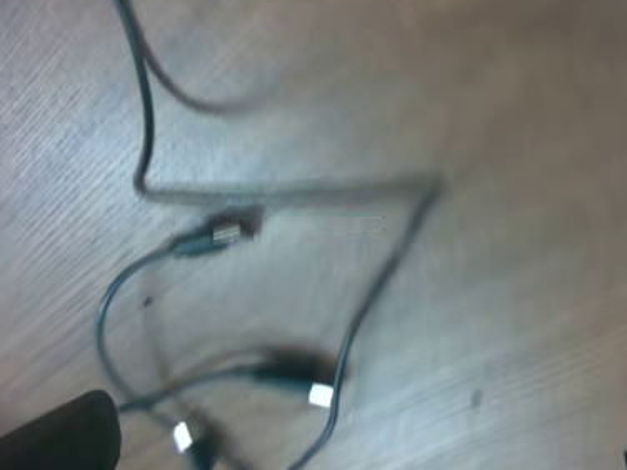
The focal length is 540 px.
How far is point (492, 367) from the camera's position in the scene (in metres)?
0.22

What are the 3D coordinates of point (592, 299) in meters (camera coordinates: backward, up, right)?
(-0.189, -0.024, 0.103)

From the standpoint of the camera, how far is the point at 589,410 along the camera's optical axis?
21.0 centimetres

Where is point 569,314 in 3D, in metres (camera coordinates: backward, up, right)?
(-0.195, -0.030, 0.097)

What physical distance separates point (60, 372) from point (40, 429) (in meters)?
0.25

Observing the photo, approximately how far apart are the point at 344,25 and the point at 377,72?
19 mm

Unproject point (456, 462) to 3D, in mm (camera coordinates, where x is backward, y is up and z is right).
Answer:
(-244, -105, 66)

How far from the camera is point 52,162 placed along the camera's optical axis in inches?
9.70

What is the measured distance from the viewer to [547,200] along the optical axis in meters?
0.18

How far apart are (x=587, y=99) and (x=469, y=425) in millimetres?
147

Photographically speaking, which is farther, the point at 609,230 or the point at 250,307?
the point at 250,307

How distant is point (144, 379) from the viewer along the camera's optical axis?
287 mm

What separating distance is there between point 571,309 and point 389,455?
0.12m

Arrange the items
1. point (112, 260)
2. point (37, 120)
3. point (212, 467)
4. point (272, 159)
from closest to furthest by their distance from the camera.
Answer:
point (272, 159), point (37, 120), point (112, 260), point (212, 467)

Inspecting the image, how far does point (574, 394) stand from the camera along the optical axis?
209 mm

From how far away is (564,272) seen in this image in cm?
18.9

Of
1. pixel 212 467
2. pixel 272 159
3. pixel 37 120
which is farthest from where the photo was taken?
pixel 212 467

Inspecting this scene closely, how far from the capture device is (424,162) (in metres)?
0.19

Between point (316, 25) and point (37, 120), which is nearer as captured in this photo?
point (316, 25)

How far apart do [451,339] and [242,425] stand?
0.399ft

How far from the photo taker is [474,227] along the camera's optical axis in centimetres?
19.4

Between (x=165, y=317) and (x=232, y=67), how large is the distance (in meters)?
0.12
